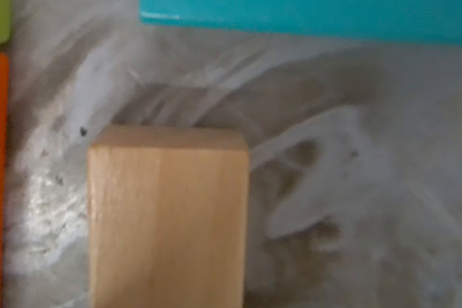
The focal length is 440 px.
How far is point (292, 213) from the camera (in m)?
0.091
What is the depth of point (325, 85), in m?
0.086
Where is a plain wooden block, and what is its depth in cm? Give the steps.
Pixel: (169, 179)
Edges: (91, 305), (242, 305)
Apparent size = 242 − 91 = 151 px
Physical size ≈ 2.8 cm
Distance = focal length × physical size ÷ apparent size = 440 × 2.8 ÷ 151 = 8.2 cm
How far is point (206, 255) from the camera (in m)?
0.079
